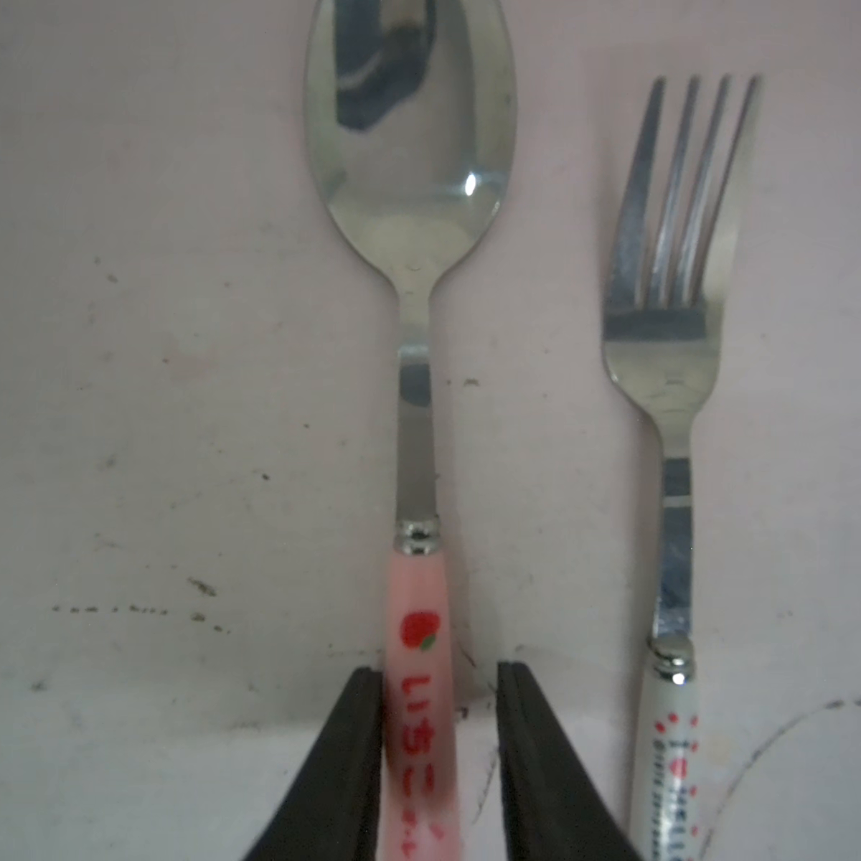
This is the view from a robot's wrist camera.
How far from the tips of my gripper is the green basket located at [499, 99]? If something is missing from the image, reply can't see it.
can't see it
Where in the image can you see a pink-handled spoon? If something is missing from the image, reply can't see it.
[410, 149]
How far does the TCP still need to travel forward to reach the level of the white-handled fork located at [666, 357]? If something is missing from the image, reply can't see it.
2.6 centimeters
